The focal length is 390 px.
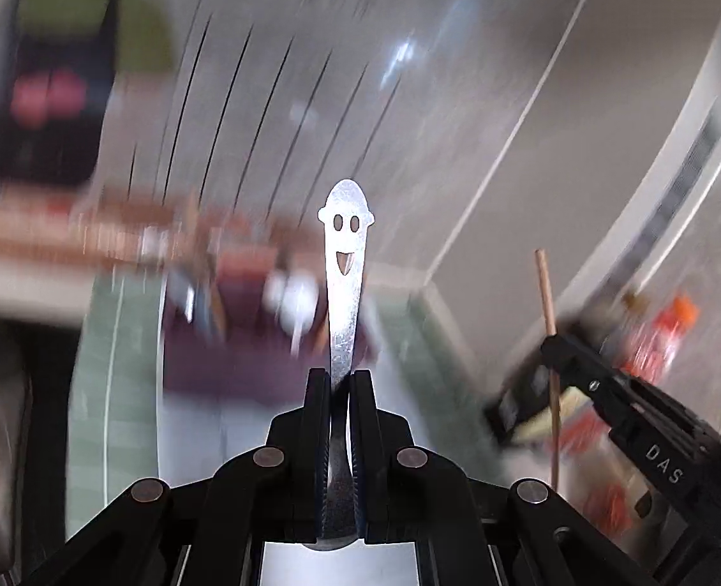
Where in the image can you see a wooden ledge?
(15,226)

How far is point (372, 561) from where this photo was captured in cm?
30.9

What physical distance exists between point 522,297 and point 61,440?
0.508 meters

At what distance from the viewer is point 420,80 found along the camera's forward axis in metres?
0.378

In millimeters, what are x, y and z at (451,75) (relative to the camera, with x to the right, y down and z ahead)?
(105, -241, 382)

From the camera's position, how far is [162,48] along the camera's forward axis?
27.2cm

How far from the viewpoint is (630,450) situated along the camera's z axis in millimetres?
129

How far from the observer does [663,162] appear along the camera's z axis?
0.295 metres

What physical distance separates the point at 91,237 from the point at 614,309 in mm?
601

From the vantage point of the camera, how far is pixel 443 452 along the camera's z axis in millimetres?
442

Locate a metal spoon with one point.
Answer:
(346, 265)

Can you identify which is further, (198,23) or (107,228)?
(107,228)

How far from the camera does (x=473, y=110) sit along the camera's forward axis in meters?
0.424

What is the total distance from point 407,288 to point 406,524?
1.774ft

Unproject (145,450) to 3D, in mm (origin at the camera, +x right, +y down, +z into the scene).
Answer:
(-190, 145, 294)

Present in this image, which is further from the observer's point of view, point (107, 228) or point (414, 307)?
point (414, 307)

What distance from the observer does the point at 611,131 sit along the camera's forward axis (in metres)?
0.337

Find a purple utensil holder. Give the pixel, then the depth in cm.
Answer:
(265,355), 31.5 cm

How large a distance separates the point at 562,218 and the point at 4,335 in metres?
0.621

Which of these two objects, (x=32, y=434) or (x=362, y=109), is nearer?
(x=32, y=434)
